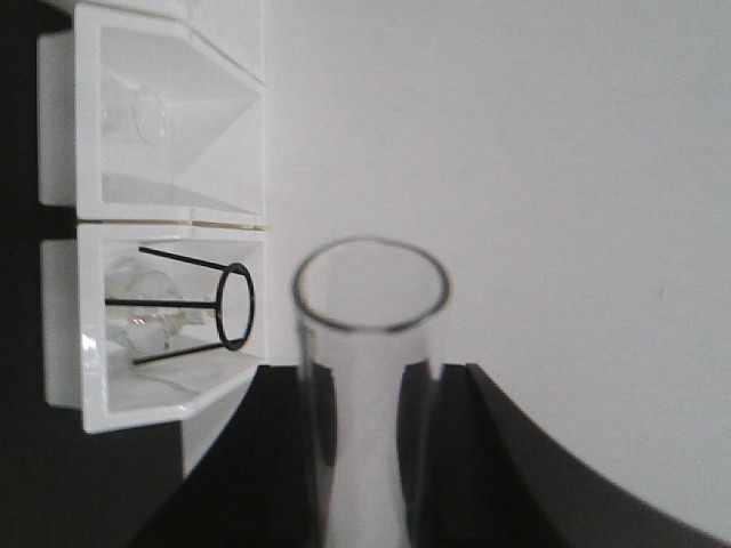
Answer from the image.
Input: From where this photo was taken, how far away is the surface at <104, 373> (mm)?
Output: 407 millimeters.
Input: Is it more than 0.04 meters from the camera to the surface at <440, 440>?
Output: Yes.
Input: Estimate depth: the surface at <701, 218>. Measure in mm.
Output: 559 millimeters.
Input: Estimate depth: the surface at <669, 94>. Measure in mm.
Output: 559 millimeters.
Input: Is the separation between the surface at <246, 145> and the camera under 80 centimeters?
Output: Yes.
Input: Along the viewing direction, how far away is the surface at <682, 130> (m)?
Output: 0.558 meters.
